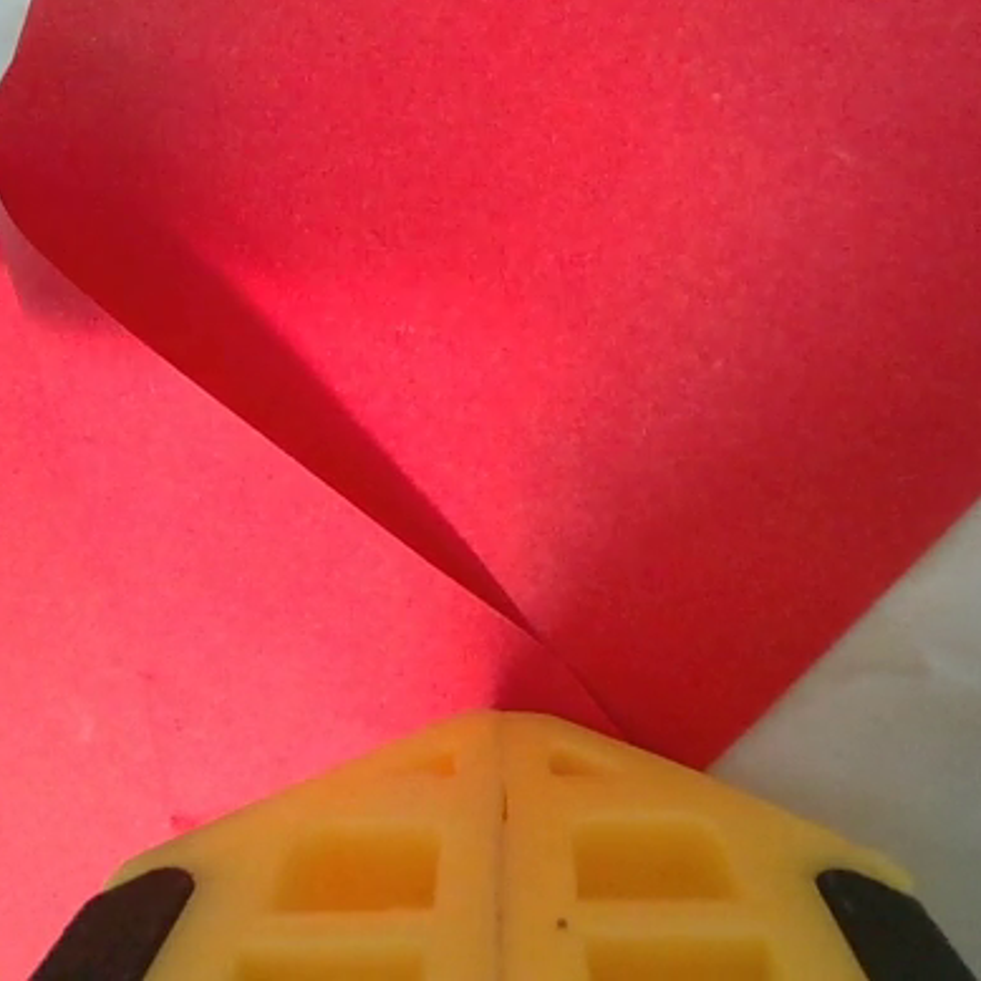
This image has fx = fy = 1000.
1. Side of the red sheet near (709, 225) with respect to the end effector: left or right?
right
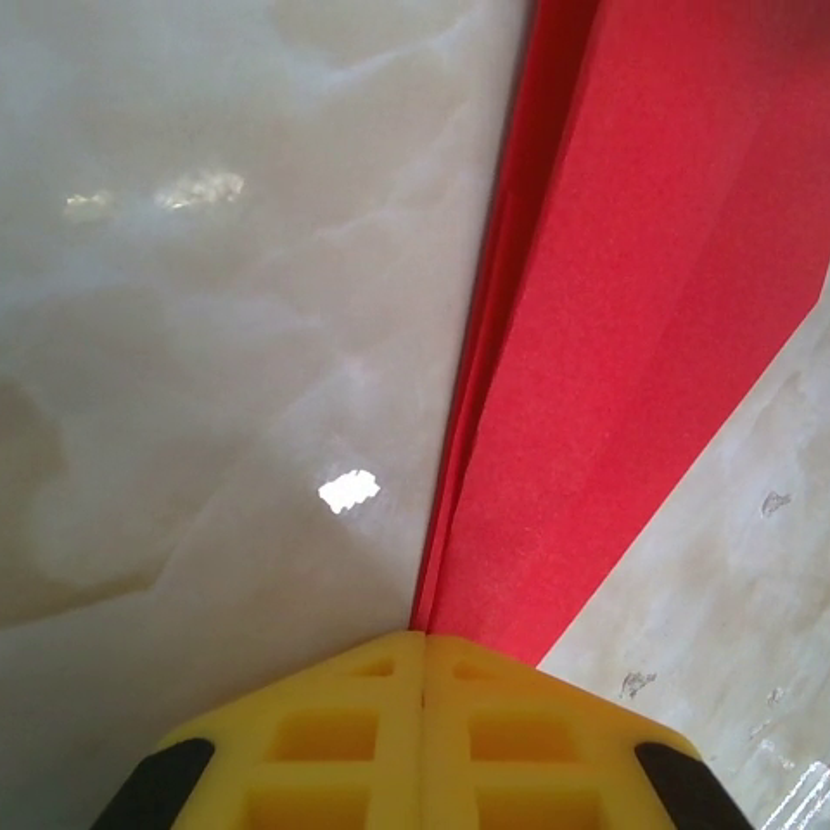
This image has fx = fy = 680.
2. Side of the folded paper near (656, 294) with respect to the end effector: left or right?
right
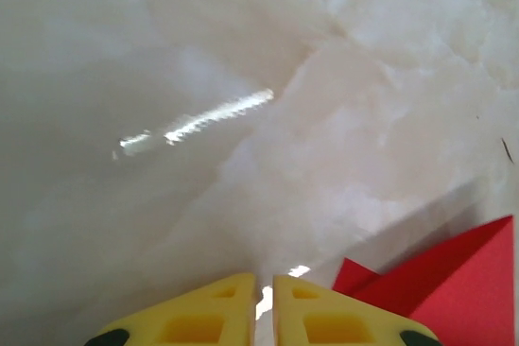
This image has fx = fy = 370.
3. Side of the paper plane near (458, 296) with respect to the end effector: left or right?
right
